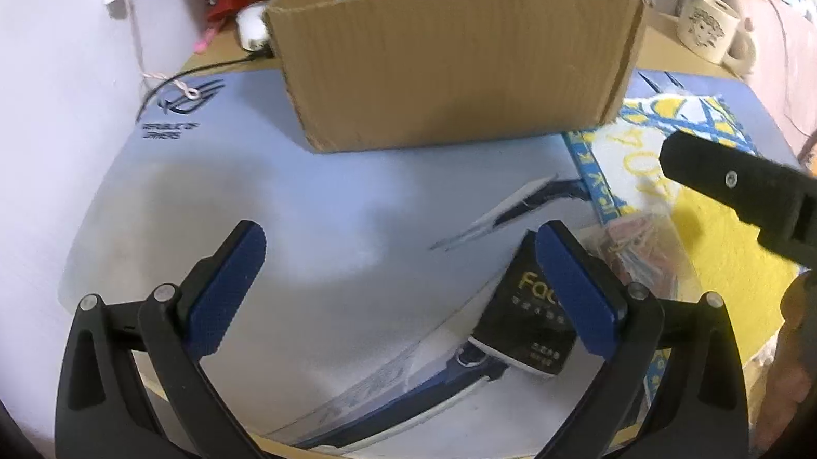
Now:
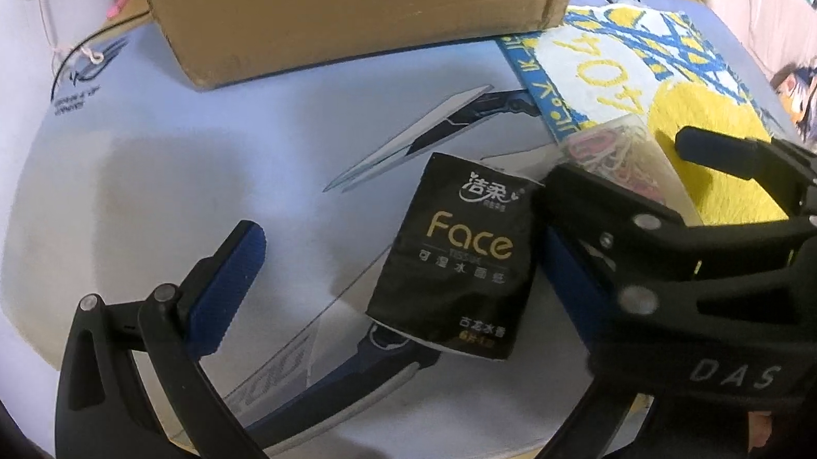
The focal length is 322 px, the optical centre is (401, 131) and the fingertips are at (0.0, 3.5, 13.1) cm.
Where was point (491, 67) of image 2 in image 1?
[558, 159]
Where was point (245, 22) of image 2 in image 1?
[374, 109]
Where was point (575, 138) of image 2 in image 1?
[614, 222]
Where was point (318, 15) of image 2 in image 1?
[435, 112]
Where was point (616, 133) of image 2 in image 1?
[645, 219]
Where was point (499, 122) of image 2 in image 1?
[560, 205]
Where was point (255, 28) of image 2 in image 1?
[382, 115]
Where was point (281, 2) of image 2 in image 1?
[407, 99]
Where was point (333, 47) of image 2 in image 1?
[439, 134]
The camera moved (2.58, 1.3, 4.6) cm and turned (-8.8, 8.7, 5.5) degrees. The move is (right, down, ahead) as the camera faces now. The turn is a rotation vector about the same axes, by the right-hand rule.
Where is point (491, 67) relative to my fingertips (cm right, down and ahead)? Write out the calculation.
Match in image 1: (558, 159)
Lens distortion: too large to triangulate
Depth by eye: about 16.7 cm
Right of the camera: about 4.9 cm
Down from the camera: about -3.4 cm
From the fingertips = (right, down, depth) - fingertips = (4.9, -3.4, 16.7) - (0.0, 3.5, 13.1) = (4.9, -6.9, 3.6) cm
Would closing now pinch that exact spot? no
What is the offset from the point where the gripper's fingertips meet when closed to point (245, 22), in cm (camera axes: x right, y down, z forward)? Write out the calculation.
Match in image 1: (374, 109)
Lens distortion: too large to triangulate
Depth by eye: about 12.9 cm
Right of the camera: about -7.2 cm
Down from the camera: about -5.0 cm
From the fingertips = (right, down, depth) - fingertips = (-7.2, -5.0, 12.9) - (0.0, 3.5, 13.1) = (-7.2, -8.5, -0.2) cm
Would closing now pinch that exact spot? no
